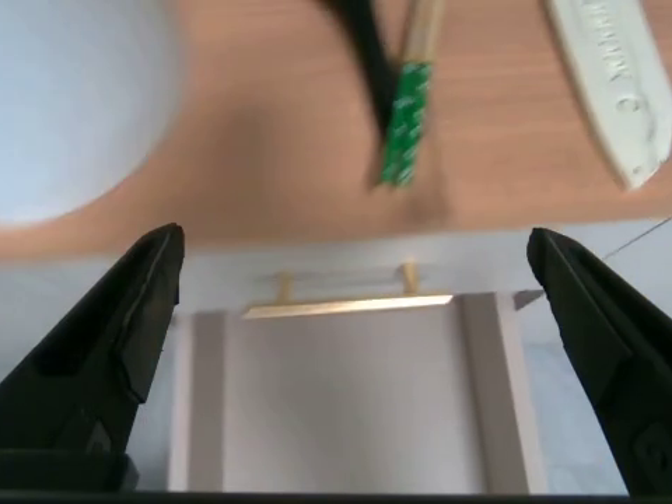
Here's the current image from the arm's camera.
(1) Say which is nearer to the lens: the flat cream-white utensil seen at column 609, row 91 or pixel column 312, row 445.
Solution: That's the flat cream-white utensil seen at column 609, row 91.
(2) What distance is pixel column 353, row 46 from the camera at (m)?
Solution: Roughly 0.245 metres from the viewpoint.
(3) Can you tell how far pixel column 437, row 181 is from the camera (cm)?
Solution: Estimated at 22.1 centimetres.
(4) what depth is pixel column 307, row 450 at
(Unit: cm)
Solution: I'd estimate 56.4 centimetres.
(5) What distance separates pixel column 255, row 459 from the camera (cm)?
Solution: Estimated at 56.2 centimetres.
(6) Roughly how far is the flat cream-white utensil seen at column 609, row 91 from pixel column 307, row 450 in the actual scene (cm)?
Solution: 49.7 centimetres or so.
